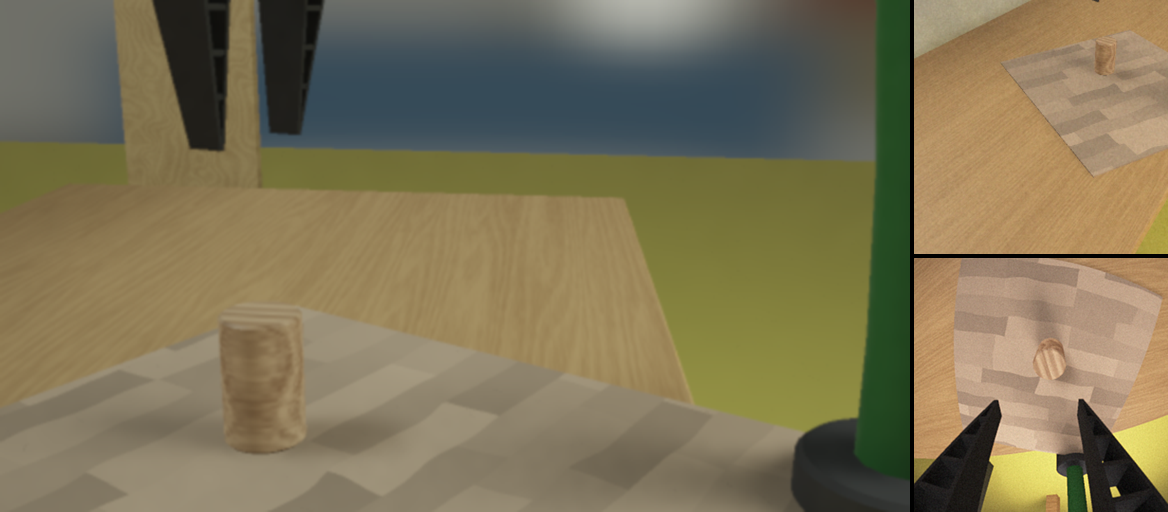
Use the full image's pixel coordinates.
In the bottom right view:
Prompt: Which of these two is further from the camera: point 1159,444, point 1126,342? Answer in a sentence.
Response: That's point 1159,444.

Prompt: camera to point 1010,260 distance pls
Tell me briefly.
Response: Depth: 0.183 m.

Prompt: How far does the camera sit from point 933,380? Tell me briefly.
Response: Roughly 0.292 m from the viewpoint.

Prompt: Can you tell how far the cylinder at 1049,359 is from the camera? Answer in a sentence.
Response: I'd say 0.185 m.

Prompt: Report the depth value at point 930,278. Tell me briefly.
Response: Around 0.197 m.

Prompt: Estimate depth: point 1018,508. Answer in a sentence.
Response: It's 2.077 m away.

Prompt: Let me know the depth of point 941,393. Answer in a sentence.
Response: It's roughly 0.307 m from the lens.

